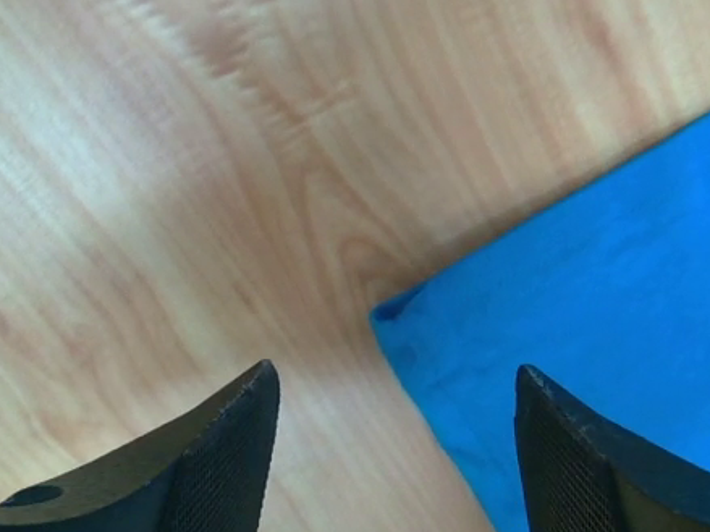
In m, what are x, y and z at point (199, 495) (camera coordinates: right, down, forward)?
(-0.023, 0.033, 0.092)

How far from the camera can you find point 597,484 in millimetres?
83

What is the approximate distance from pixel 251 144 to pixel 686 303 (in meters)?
0.134

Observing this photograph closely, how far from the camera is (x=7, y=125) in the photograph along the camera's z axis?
143mm

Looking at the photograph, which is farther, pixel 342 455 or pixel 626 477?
pixel 342 455

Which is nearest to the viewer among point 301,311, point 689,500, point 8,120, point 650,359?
point 689,500

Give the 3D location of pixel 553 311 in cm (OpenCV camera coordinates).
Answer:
(5.7, 1.3, 17.6)

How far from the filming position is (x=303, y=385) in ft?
0.558

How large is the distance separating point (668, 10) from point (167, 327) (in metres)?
0.154

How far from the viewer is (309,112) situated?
15.4 cm

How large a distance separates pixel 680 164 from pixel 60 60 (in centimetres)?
15.9

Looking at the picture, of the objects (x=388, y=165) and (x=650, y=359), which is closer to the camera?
(x=388, y=165)

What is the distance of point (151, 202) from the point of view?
15.2 cm

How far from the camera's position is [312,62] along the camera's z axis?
0.496 ft

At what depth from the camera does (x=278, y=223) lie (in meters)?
0.159

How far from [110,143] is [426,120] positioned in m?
0.074

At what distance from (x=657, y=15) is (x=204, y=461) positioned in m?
0.155

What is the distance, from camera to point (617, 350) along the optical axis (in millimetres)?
183

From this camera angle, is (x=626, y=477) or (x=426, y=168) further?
(x=426, y=168)

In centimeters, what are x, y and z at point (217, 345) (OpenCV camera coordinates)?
(-3.5, 2.0, 16.3)

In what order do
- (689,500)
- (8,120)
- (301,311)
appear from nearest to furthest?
(689,500) < (8,120) < (301,311)

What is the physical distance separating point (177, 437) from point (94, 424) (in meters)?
0.074

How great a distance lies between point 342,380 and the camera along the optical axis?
172 millimetres
